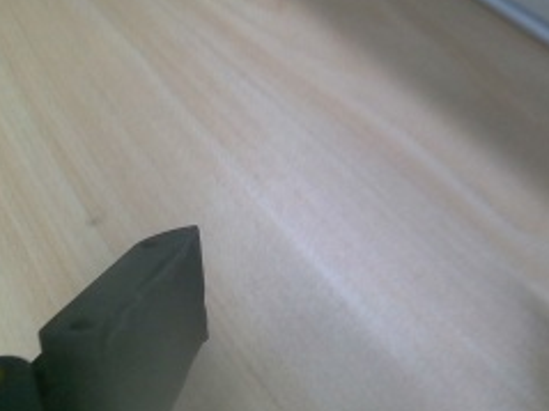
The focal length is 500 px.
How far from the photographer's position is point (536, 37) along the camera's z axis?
151 mm

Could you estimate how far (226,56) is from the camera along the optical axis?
6.71 inches

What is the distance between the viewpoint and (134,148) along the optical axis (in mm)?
154

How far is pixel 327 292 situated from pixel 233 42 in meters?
0.10

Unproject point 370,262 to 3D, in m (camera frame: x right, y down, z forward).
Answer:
(0.024, 0.014, 0.122)

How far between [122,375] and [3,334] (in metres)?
0.07

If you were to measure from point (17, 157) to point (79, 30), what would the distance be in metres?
0.06

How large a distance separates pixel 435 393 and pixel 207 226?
0.231 ft

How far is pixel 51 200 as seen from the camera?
0.15 metres

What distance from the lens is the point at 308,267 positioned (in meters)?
0.12

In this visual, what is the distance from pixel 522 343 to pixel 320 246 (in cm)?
5.3

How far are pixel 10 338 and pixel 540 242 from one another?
13.0 centimetres

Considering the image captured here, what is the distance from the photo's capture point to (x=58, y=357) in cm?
6.4

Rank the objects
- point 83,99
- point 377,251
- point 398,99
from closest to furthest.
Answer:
point 377,251 < point 398,99 < point 83,99

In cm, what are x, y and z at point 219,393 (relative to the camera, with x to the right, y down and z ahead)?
(-1.2, 4.1, 11.1)

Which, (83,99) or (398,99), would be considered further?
(83,99)

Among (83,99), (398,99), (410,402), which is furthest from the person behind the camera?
(83,99)

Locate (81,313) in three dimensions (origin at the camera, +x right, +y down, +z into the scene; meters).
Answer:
(-0.025, 0.014, 0.069)

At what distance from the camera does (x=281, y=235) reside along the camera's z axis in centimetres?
13.0

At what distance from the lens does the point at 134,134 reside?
0.16 meters

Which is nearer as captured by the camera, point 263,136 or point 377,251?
point 377,251

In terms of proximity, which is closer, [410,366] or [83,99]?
[410,366]

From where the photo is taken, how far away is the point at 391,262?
0.396ft
